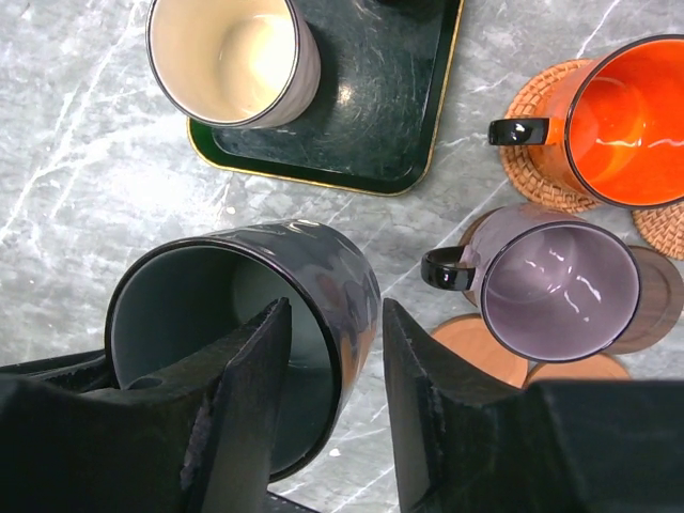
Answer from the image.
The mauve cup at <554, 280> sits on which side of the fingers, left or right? right
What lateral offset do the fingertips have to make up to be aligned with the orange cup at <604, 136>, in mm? right 183
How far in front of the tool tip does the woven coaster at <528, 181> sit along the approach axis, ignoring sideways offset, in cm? 16.1
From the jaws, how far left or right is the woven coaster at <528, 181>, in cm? right 13.7
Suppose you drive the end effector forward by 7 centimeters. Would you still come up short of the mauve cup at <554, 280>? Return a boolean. True
